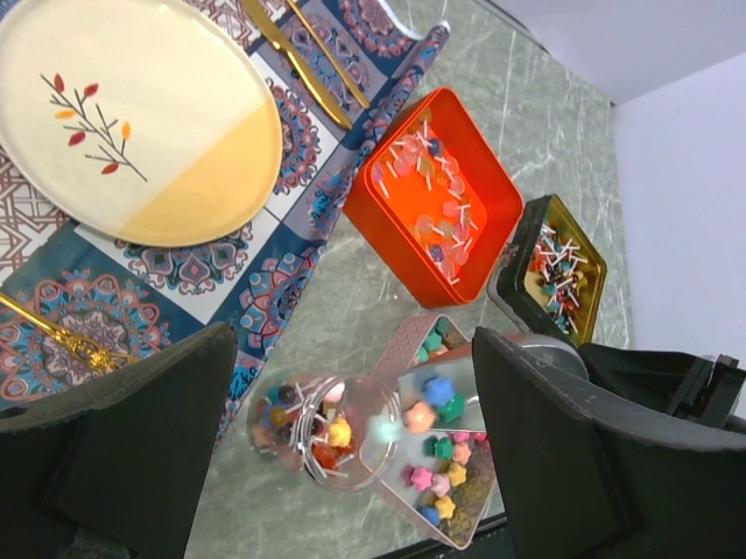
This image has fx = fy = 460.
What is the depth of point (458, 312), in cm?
55.1
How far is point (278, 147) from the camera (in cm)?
41.1
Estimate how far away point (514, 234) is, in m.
0.61
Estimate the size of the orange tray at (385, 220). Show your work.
Physical size ≈ 19.0 cm
Edges: (385, 135), (493, 267)
Size in pixels = √((493 − 385)² + (267 − 135)²) = 171 px
